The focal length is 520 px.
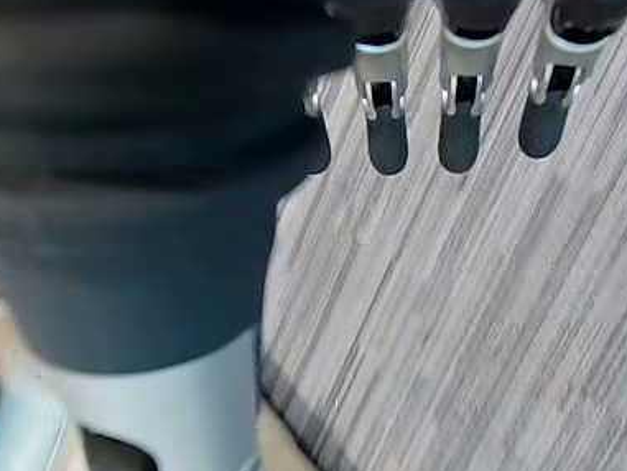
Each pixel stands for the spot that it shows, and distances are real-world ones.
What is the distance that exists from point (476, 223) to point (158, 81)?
778 mm

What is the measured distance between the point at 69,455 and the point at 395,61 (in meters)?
0.803

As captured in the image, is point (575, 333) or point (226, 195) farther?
point (575, 333)

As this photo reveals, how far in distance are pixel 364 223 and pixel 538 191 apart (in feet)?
1.091

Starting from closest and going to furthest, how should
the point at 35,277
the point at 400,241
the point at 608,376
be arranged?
1. the point at 35,277
2. the point at 608,376
3. the point at 400,241

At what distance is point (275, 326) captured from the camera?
1.069m

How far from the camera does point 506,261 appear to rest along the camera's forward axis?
0.727 m

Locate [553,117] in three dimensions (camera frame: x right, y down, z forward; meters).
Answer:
(0.080, -0.039, 0.170)

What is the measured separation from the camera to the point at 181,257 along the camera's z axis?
2.16 inches

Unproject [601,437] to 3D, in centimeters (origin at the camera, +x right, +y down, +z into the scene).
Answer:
(34.0, 23.8, 57.7)

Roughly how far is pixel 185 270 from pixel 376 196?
0.910 meters

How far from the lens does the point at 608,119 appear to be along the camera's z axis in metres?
0.666

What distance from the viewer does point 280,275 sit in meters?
1.104

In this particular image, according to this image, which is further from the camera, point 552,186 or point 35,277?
point 552,186

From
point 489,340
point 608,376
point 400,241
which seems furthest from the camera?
point 400,241

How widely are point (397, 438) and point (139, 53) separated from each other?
821 mm

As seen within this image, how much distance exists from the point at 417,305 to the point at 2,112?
0.808 metres

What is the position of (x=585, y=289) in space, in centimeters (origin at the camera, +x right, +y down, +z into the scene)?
(34.6, 6.8, 63.4)

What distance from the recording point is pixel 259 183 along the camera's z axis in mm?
56

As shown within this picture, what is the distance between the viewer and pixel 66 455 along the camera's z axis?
0.755m

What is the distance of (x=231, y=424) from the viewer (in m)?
0.067

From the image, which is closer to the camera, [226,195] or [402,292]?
[226,195]

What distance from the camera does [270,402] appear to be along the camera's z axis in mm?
1020
